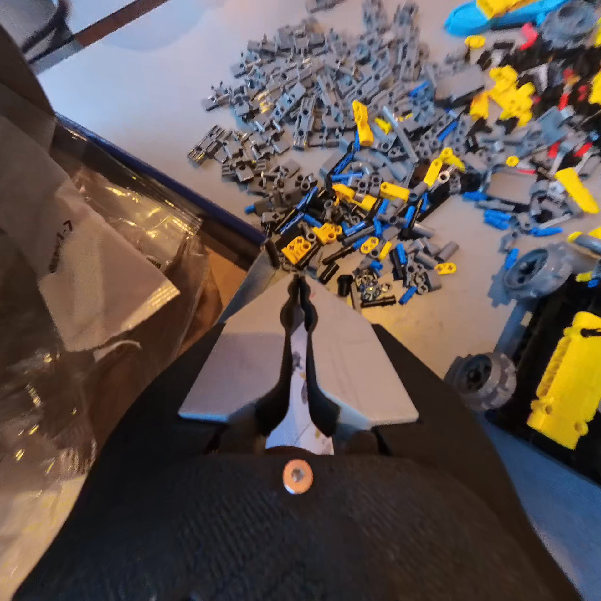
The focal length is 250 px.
depth of the surface at x=577, y=325 ... 14.3 cm
the surface at x=511, y=378 depth (from camera) ... 14.0 cm
shallower of the surface at x=132, y=88 and the surface at x=481, y=152 ... The surface at x=481, y=152
the surface at x=132, y=388 depth value ... 15.5 cm
line length the surface at x=213, y=400 to the surface at x=511, y=378 ... 15.9 cm
the surface at x=552, y=240 observed depth ... 19.0 cm
the surface at x=213, y=400 observed depth ... 6.8 cm
